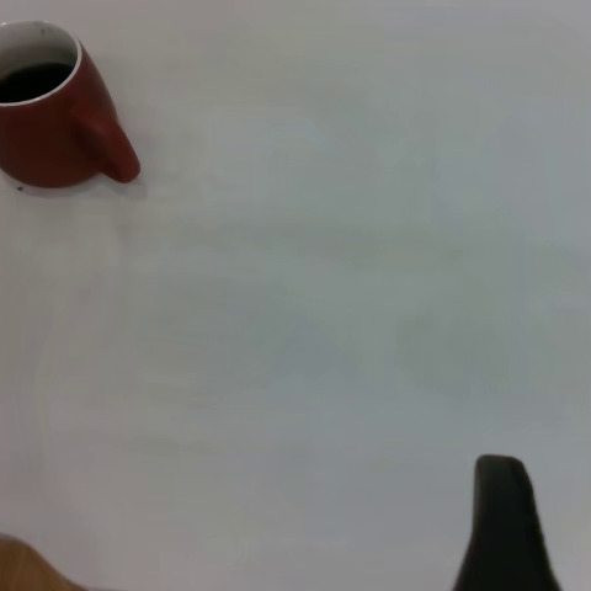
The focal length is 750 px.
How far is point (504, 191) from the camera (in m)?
0.591
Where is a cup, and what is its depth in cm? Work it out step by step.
Location: (47, 117)
Opposite edges: (65, 31), (65, 186)
Span in pixels = 186 - 31 = 155 px
True span ≈ 10.9 cm
Depth = focal length · true span / span in pixels = 750 · 10.9 / 155 = 52.7 cm
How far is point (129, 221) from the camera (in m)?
0.555
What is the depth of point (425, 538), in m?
0.467
